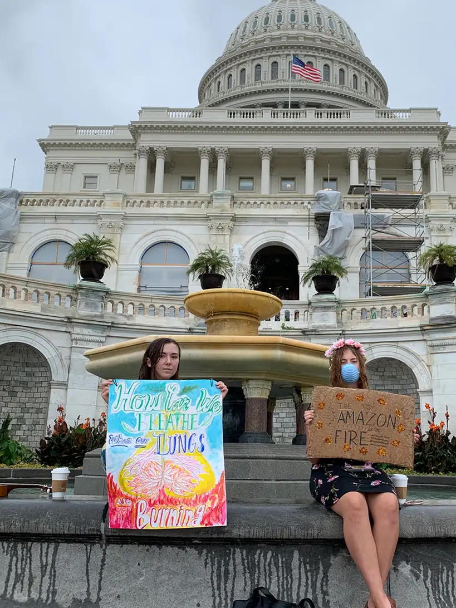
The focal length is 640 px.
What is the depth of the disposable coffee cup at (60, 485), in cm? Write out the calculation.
Endpoints: (60, 467), (60, 499)
Real span ≈ 26.3 cm
Span in the image = 499 − 467 = 32 px
Distance from the camera = focal length × real span / span in the image = 640 × 26.3 / 32 = 526.0 cm
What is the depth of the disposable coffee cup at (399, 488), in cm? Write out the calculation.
Endpoints: (393, 473), (404, 504)
Real span ≈ 24.7 cm
Span in the image = √((404 − 393)² + (504 − 473)²) = 33 px
Distance from the camera = focal length × real span / span in the image = 640 × 24.7 / 33 = 479.0 cm
